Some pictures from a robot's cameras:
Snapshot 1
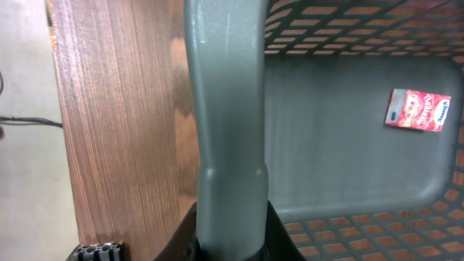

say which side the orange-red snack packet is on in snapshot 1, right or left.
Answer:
right
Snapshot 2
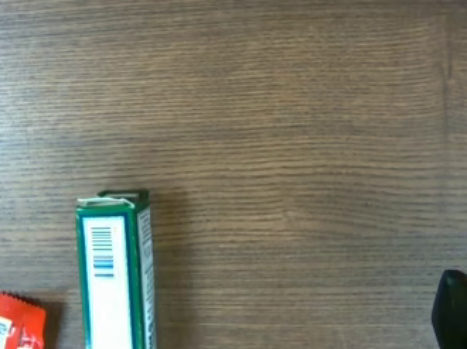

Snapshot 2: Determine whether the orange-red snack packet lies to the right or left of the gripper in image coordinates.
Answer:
left
